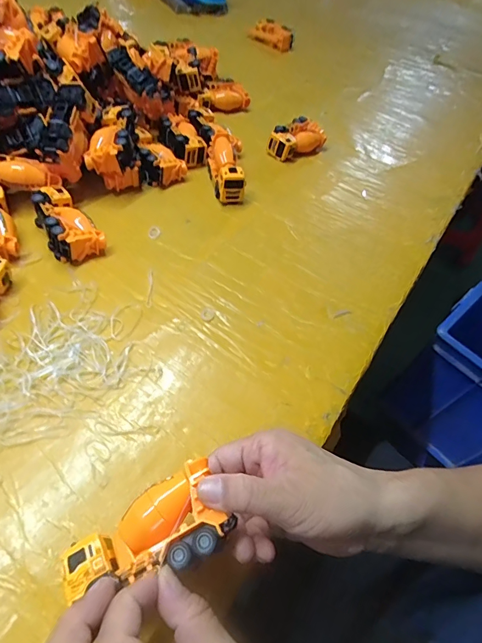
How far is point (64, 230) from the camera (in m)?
0.444
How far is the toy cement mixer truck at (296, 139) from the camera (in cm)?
66.0
